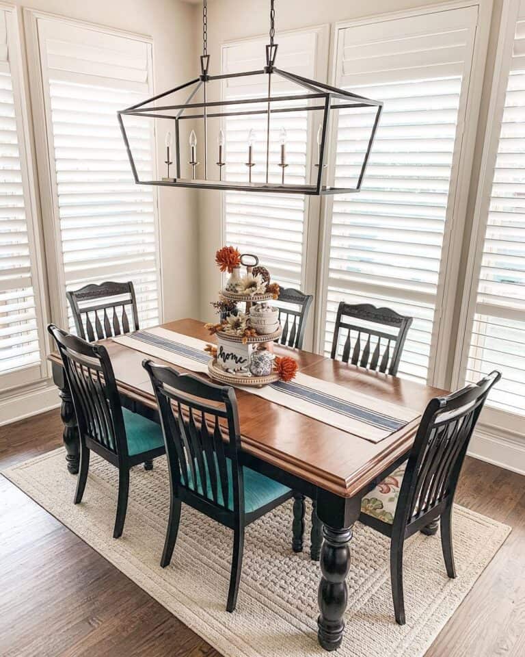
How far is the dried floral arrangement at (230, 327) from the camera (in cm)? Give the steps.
Opposite edges: (205, 328), (253, 328)
Real size ≈ 20.8 cm
Size in the image = 253 − 205 = 48 px
Focal length ≈ 540 px
Distance = focal length × real size / size in the image = 540 × 20.8 / 48 = 234.0 cm
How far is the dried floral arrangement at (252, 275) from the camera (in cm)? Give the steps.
Opposite edges: (223, 291), (279, 291)
Real size ≈ 24.5 cm
Size in the image = 279 − 223 = 56 px
Distance = focal length × real size / size in the image = 540 × 24.5 / 56 = 236.2 cm
